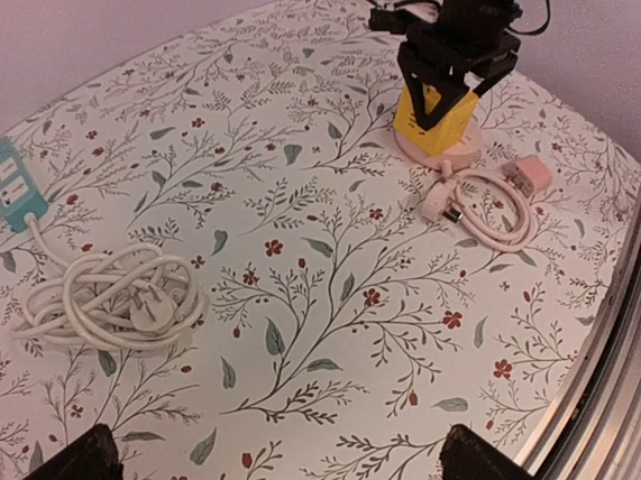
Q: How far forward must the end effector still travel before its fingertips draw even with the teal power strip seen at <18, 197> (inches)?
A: Approximately 10.9 inches.
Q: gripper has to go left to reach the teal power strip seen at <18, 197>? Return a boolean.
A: True
